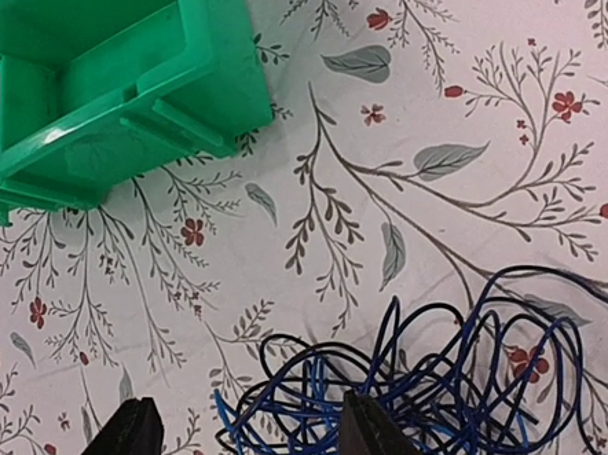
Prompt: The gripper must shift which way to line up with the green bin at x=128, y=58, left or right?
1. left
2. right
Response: 1

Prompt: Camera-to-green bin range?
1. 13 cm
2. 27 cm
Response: 2

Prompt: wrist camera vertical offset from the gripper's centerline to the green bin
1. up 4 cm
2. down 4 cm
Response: 1

